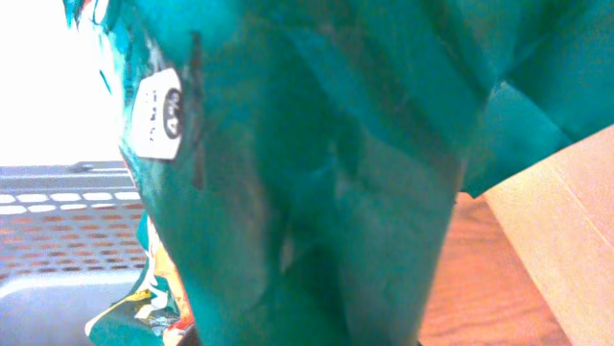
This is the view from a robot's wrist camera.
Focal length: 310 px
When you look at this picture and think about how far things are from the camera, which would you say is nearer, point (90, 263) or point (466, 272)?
point (90, 263)

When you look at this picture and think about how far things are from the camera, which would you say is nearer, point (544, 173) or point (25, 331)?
point (25, 331)

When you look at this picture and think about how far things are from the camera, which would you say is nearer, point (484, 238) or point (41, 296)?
point (41, 296)

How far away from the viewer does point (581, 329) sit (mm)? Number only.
522

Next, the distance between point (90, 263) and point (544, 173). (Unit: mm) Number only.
859

